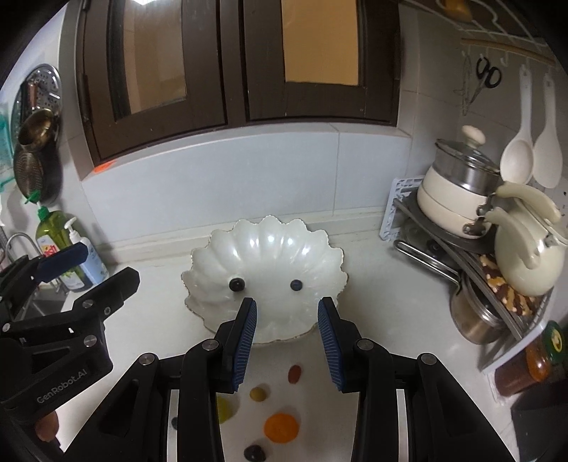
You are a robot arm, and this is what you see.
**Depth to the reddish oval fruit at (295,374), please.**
around 27.9 cm

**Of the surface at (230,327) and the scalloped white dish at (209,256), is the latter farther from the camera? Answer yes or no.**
yes

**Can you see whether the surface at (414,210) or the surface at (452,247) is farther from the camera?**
the surface at (414,210)

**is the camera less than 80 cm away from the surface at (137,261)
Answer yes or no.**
yes

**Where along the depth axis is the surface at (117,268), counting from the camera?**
around 46.0 cm

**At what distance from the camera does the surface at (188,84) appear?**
around 32.4 cm

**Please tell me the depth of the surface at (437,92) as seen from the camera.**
around 32.0 cm

